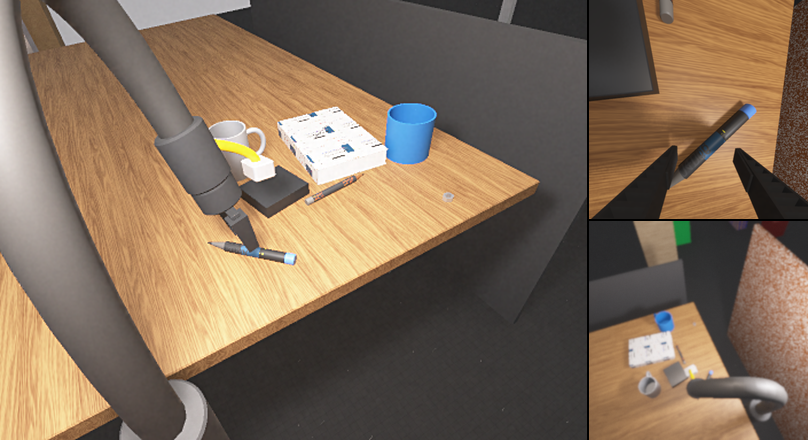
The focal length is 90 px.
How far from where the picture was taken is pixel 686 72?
9.9 centimetres

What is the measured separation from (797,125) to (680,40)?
528 millimetres

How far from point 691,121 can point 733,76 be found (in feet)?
0.265

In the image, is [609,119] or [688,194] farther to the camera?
[688,194]

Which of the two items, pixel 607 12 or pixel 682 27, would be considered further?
pixel 682 27

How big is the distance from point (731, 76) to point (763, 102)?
0.215 ft

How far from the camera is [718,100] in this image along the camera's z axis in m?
0.111

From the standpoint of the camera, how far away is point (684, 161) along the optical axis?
0.320 ft

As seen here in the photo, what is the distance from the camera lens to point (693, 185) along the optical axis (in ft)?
0.369

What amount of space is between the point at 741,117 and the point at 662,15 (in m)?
0.133

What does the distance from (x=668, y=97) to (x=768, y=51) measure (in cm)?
15.4

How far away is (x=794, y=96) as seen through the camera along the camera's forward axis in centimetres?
37.1

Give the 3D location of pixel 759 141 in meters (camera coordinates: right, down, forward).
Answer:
(0.095, 0.050, 0.133)

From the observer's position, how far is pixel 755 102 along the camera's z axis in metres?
0.125

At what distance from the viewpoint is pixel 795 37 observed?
0.378m

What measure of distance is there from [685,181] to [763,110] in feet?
0.483

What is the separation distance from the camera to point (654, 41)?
0.089 m

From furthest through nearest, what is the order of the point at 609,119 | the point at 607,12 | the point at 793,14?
the point at 793,14 > the point at 609,119 > the point at 607,12

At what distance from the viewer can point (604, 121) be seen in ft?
0.277

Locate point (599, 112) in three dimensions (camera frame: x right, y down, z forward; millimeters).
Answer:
(-95, 3, 83)

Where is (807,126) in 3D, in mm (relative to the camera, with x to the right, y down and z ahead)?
(422, 65, 329)

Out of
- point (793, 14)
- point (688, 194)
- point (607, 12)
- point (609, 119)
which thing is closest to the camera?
point (607, 12)
